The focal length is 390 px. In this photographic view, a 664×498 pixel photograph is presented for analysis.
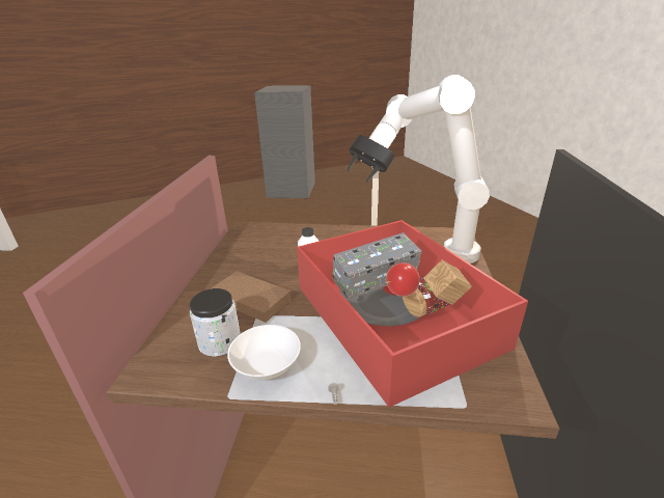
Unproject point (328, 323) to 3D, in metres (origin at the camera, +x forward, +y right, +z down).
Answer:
(0.848, -0.008, 0.161)

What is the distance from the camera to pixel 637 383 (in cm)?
74.4

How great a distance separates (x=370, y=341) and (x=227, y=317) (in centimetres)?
28.0

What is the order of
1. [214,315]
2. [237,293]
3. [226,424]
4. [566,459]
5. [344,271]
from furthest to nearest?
1. [226,424]
2. [566,459]
3. [237,293]
4. [344,271]
5. [214,315]

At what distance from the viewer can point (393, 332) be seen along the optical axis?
827 mm

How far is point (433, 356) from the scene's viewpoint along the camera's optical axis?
2.164ft

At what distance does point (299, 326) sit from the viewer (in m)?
0.856

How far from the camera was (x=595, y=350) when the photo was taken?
0.889m

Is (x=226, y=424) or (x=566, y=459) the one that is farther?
(x=226, y=424)

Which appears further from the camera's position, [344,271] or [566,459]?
[566,459]

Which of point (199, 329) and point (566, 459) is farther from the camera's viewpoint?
point (566, 459)

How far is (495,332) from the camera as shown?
718 mm

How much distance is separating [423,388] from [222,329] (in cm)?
38.9

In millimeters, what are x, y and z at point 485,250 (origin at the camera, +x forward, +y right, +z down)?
(2738, 1074, 11)

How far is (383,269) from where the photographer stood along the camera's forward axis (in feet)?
2.713

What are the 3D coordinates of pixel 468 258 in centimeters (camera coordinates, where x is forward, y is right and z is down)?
(105.0, 36.7, 2.7)

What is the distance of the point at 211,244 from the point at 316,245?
45.3 cm

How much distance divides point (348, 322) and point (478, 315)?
30.5 cm

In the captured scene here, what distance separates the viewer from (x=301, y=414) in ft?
2.235

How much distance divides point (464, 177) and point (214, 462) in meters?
1.205

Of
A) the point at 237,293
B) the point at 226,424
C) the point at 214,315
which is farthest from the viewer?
the point at 226,424

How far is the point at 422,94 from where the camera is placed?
0.962m

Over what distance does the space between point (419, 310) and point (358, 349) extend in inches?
6.55
